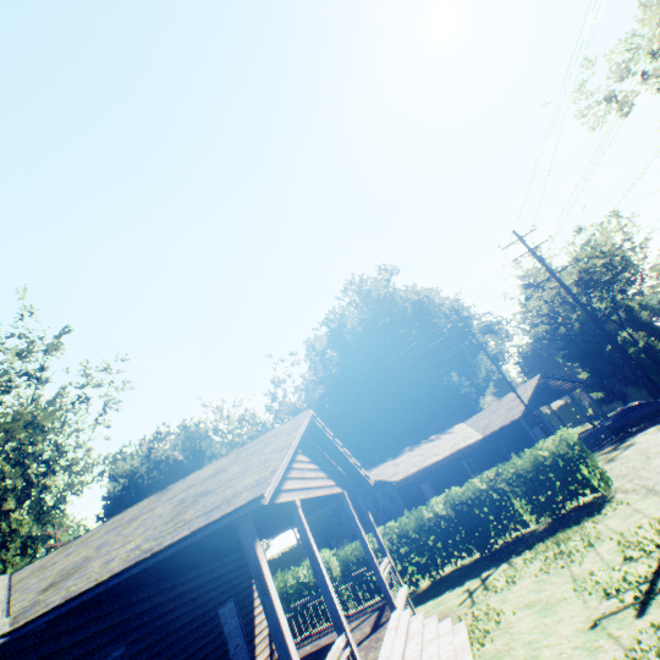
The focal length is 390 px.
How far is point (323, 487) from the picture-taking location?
1091 cm

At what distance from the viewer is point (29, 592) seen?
7652 mm

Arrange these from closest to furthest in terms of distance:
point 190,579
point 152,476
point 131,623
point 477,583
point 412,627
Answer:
1. point 131,623
2. point 412,627
3. point 190,579
4. point 477,583
5. point 152,476

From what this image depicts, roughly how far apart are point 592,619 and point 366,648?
16.8 feet

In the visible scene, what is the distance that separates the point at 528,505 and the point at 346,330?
46291 millimetres

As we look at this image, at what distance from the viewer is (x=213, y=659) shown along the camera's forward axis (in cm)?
1102

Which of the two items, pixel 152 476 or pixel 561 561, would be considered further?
pixel 152 476

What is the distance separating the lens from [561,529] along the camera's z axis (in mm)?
15106

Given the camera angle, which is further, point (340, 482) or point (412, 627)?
point (340, 482)

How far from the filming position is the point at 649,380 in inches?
669

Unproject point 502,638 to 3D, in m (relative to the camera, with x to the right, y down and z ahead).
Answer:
(3.97, 7.14, 9.42)

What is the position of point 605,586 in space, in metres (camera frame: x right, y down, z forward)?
(6.27, 5.86, 9.36)

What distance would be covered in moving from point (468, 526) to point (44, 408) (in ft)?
117

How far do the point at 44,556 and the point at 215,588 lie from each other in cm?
526

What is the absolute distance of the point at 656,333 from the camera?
66.9m

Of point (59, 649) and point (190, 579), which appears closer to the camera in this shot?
point (59, 649)

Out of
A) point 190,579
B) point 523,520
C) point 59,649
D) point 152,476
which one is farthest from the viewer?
point 152,476

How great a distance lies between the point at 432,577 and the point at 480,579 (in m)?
3.22

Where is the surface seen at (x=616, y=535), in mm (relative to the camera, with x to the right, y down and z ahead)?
(8348, 6037, 11939)

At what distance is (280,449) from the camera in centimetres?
795

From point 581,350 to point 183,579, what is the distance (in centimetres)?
6019

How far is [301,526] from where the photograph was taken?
8.17 metres

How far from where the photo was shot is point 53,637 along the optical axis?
746 centimetres
